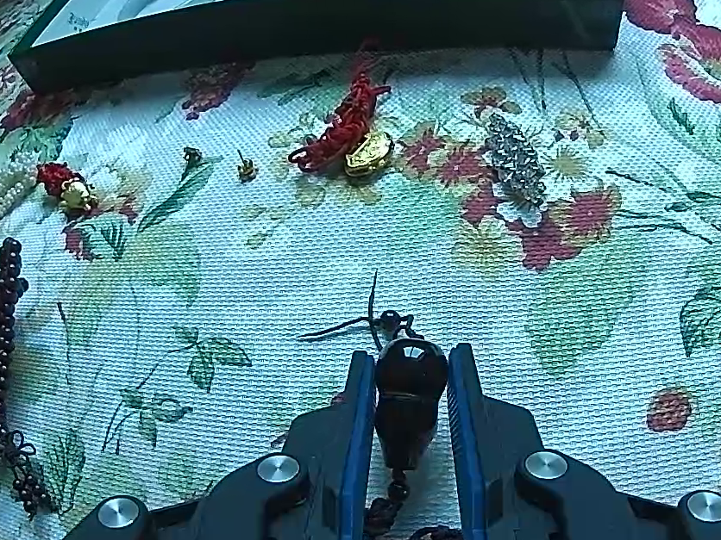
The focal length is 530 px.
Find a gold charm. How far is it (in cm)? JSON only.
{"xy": [370, 154], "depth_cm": 18.7}
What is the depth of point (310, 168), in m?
0.190
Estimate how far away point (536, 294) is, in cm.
15.5
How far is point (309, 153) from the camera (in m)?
0.190
